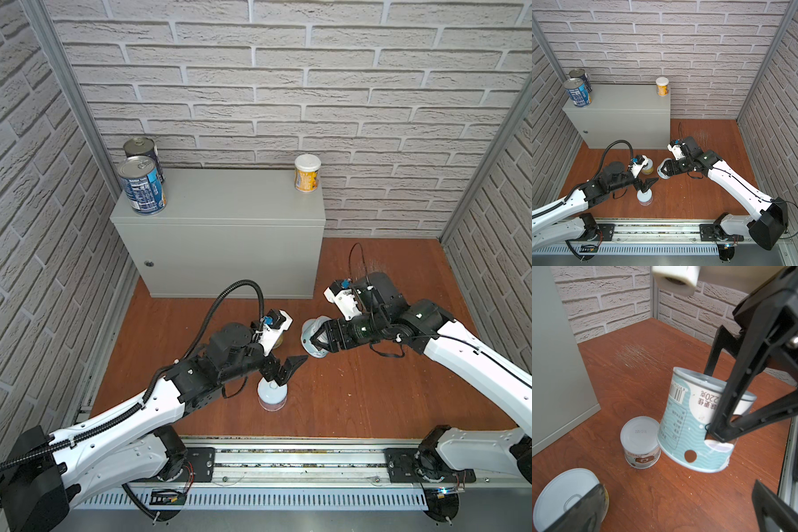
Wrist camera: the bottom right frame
forward fingertip travel left to the short brown-labelled can @ (640, 443): 6 inches
lateral correction for the short brown-labelled can @ (640, 443): Left
